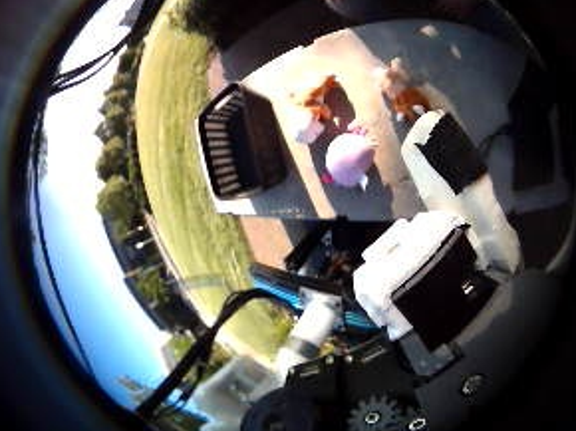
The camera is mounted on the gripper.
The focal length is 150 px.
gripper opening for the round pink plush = 108 mm
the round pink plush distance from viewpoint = 318 mm
